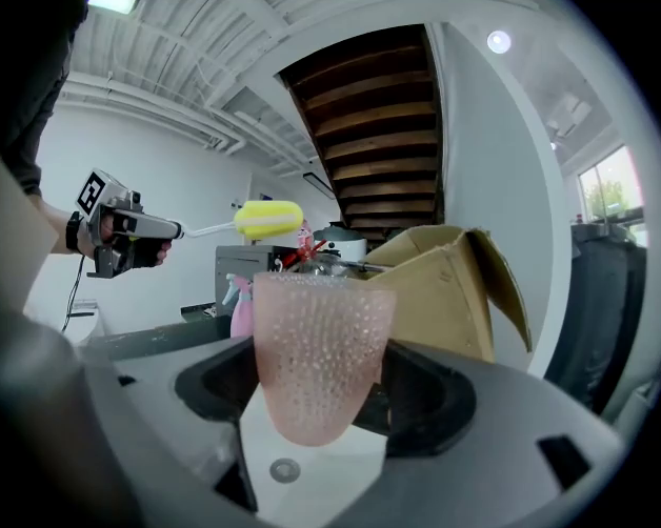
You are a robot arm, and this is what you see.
[request] So how far away from us is point <184, 306> in this picture? No need to be exact.
[reply] 1421 millimeters or so.
[request] Is the pink dimpled cup at <318, 352> less than 30 millimeters out from the lens?
[reply] No
[request] is point <433, 142> nearer to camera compared to point <437, 287>
[reply] No
[request] Is point <315, 346> more distant from the camera than 40 millimeters?
[reply] Yes
